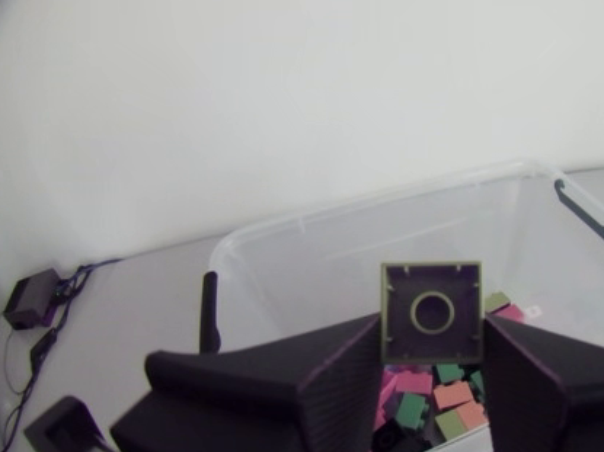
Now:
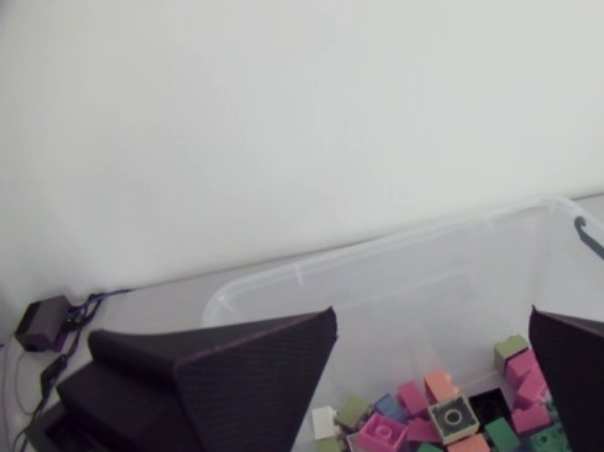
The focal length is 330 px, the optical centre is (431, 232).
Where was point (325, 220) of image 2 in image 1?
[315, 185]
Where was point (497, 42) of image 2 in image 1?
[486, 21]
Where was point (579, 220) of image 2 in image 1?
[559, 182]
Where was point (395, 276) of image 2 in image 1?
[389, 227]
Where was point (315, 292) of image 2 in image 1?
[316, 240]
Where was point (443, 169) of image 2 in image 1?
[430, 139]
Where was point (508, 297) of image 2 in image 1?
[491, 254]
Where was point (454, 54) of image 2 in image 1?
[446, 31]
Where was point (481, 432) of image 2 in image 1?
[466, 380]
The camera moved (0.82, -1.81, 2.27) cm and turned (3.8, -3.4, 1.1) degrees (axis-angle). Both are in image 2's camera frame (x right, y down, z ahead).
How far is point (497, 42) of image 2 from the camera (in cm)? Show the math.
Same point in image 1: (486, 21)
Lens distortion: too large to triangulate
Estimated depth: about 39.5 cm
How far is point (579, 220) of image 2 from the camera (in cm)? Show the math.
Same point in image 1: (559, 182)
Lens distortion: too large to triangulate
Estimated depth: about 23.9 cm
